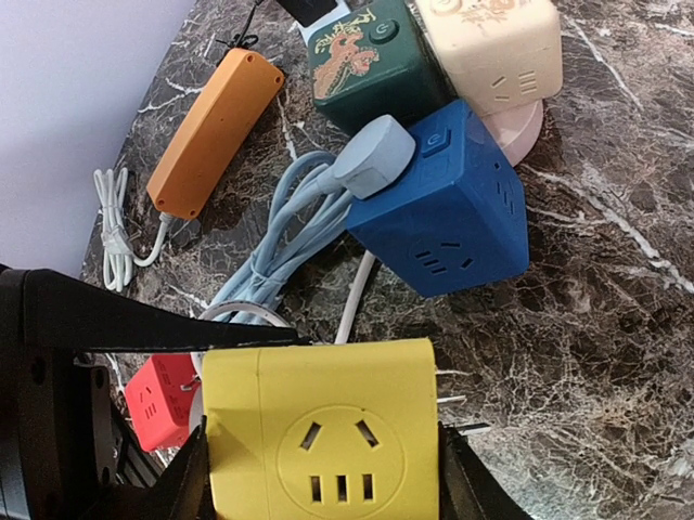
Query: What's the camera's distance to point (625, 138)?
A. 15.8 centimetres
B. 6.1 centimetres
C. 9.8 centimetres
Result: A
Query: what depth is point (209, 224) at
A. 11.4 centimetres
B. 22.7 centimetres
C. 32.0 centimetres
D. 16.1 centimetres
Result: C
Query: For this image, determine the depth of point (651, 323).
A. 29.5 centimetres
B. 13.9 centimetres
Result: B
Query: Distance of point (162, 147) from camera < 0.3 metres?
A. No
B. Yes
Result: A
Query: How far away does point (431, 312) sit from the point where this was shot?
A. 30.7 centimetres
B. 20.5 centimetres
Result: B
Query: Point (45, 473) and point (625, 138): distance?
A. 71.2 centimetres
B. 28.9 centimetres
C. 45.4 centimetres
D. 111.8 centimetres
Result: B
